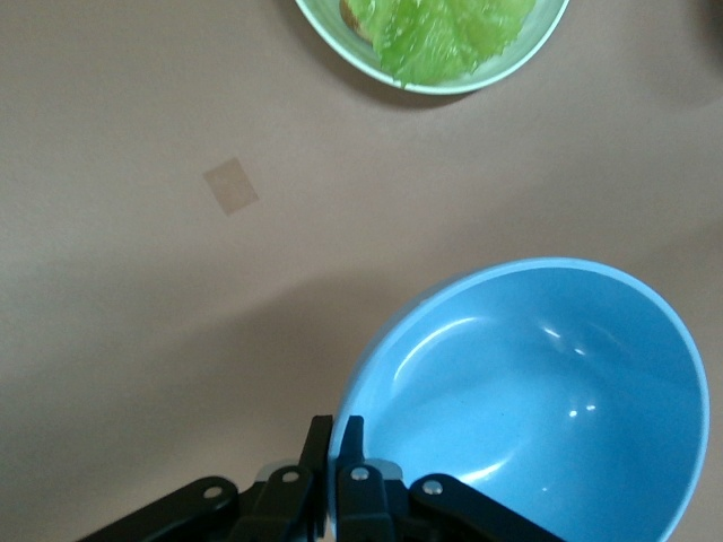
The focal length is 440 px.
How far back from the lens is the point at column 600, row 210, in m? 0.344 m
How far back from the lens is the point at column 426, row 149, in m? 0.302 m
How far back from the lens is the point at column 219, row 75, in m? 0.263 m
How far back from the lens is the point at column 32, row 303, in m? 0.261 m
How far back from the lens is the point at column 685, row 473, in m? 0.157 m
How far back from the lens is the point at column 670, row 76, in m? 0.338 m
